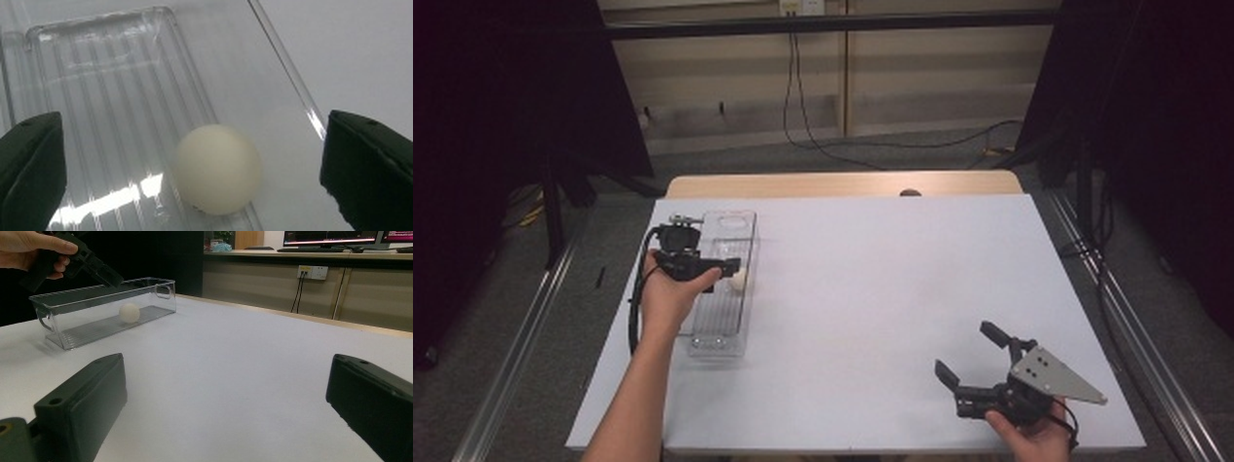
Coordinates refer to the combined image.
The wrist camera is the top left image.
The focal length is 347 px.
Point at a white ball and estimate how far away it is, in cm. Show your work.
Pixel: (216, 167)
Edges: (178, 150), (257, 190)
Size in the image = sqrt((257 - 178)**2 + (190 - 150)**2) = 89 px
True size ~ 3.9 cm
Distance = focal length * true size / size in the image = 347 * 3.9 / 89 = 15.2 cm
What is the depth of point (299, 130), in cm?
19.9
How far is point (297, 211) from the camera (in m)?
0.179
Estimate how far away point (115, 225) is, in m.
0.166
